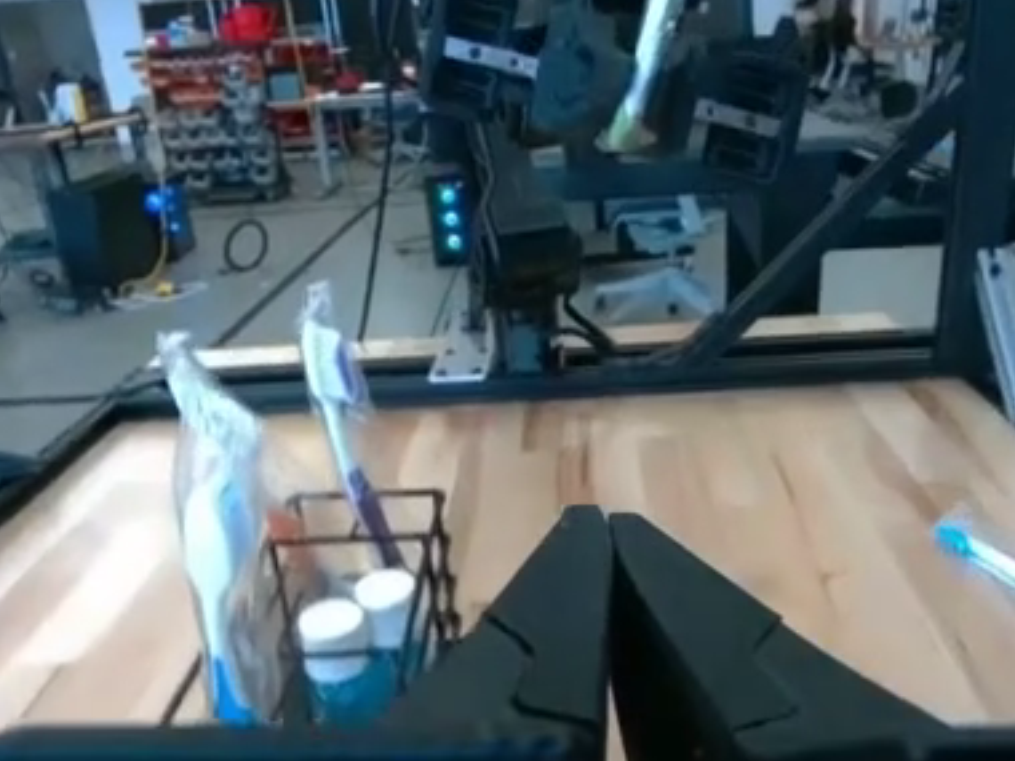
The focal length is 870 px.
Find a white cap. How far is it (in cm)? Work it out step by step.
Pixel: (385, 588)
Endpoints: (384, 570), (384, 647)
Size in pixels = 647 - 570 = 77 px
Real size ≈ 2.8 cm
Depth = focal length * real size / size in pixels = 870 * 2.8 / 77 = 31.6 cm
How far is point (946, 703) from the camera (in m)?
0.396
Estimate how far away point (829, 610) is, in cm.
46.0
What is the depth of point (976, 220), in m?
0.655
